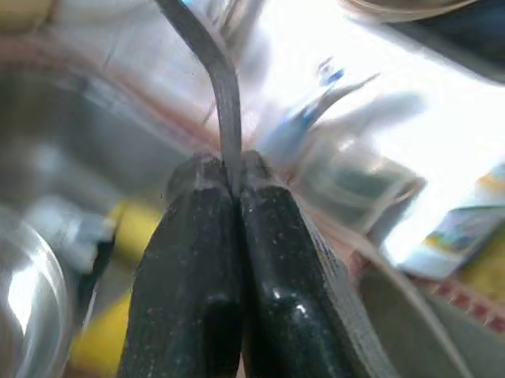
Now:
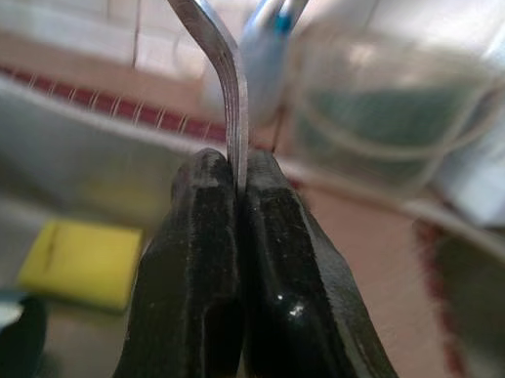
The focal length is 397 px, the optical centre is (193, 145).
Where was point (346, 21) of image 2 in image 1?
[342, 133]
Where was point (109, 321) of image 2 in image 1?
hidden
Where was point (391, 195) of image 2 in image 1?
[344, 234]
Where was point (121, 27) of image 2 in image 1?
[204, 99]
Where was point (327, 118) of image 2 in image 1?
[317, 177]
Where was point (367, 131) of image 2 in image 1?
[337, 189]
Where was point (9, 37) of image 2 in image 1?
[130, 85]
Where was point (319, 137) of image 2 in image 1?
[311, 187]
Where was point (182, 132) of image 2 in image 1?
hidden
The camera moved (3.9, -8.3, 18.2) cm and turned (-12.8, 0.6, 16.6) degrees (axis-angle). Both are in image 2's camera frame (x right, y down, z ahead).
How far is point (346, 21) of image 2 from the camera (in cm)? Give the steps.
In image 1: (342, 133)
Lens distortion: small
Corrected for the turn = (342, 133) rotated by (12.8, -0.6, -16.6) degrees = (321, 0)
Shift in x = 321 - 346 = -25 px
Pixels from centre = 321 - 193 = 128 px
Depth = (focal length * move right - pixels from centre * move ahead) / shift = (397 * 3.9 - 128 * 18.2) / (-25) = (1548.3 - 2329.6) / (-25) = -781.3 / (-25) = 31.3 cm
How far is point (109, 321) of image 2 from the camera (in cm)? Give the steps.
In image 1: hidden, so can't triangulate
Depth: about 32.4 cm
